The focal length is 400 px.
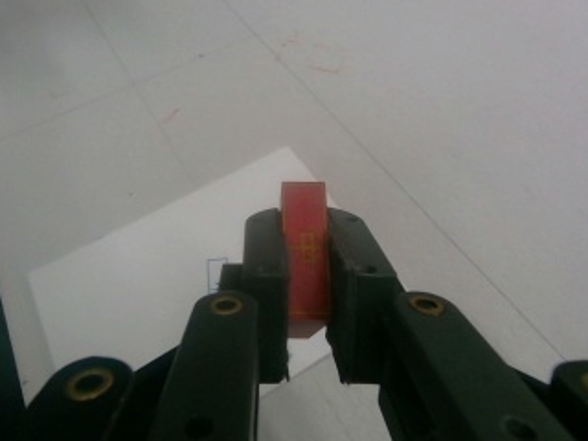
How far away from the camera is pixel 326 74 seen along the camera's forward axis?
25.6cm

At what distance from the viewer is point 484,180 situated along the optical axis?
0.214 metres

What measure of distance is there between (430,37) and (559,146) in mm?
110

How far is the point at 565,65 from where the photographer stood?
0.858 ft

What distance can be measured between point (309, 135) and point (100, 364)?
0.619 ft

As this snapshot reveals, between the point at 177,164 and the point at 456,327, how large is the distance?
185mm

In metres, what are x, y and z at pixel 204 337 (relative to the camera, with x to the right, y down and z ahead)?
(-0.014, 0.018, 0.062)

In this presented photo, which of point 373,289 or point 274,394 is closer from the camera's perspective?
point 373,289

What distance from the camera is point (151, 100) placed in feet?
0.803

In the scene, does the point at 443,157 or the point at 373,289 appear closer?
the point at 373,289

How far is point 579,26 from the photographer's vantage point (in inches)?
11.11

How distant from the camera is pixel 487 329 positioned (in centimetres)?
17.4

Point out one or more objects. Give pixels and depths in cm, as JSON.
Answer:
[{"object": "red stamp block", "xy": [304, 248], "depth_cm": 9.4}]

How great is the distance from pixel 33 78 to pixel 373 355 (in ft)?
0.940

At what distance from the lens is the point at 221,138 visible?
0.229 meters

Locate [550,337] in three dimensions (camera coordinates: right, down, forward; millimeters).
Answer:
(106, 49, 174)

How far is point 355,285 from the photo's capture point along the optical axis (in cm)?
7.6

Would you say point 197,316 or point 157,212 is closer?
point 197,316
